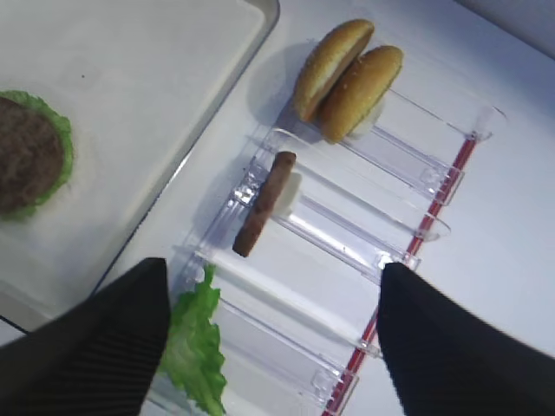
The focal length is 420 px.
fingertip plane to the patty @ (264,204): 16.9 cm
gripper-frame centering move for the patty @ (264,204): left 0.9 cm and down 4.7 cm
